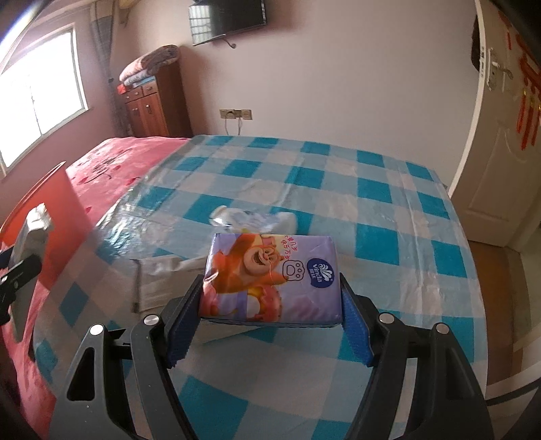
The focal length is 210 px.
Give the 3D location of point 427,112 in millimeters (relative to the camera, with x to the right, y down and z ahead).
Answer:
(951, -682, 873)

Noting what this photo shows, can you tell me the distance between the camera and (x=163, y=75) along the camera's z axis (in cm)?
135.0

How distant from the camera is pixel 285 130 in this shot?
58.15 inches

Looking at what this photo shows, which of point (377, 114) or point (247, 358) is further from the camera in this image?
point (377, 114)

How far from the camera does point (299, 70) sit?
110.3cm

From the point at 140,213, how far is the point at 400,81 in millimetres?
1392

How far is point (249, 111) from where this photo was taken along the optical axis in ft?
4.93

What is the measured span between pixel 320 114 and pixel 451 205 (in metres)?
1.24

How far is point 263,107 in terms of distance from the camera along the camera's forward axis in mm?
1420

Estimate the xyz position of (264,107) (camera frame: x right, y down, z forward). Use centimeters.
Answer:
(-5.6, -88.6, 141.8)

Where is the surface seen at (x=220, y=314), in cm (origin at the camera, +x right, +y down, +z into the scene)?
(-2.3, 4.1, 8.5)

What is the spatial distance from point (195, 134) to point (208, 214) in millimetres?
2063

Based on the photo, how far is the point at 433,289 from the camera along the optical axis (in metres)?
0.16

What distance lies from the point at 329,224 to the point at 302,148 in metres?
0.20

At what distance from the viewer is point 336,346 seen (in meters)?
0.14

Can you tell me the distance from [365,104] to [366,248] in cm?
125.3

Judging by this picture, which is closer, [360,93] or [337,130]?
[360,93]

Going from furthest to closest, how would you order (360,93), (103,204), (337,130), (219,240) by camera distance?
(337,130) > (360,93) > (103,204) > (219,240)

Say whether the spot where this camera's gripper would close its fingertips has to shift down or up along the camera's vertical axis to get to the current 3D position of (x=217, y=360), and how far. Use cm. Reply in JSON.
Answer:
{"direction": "down", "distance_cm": 7.2}

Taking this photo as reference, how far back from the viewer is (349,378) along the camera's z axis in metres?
0.12

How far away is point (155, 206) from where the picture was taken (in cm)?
27.7

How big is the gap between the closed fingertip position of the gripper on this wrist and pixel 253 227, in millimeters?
80

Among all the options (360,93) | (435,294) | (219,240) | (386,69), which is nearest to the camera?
(219,240)

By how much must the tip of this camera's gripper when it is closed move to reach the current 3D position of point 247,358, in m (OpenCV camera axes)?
(-0.020, 0.069, 0.008)

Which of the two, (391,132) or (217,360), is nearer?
(217,360)

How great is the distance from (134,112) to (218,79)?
1190mm

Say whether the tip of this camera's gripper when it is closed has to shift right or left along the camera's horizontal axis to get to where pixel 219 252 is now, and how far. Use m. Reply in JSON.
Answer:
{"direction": "left", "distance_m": 0.027}
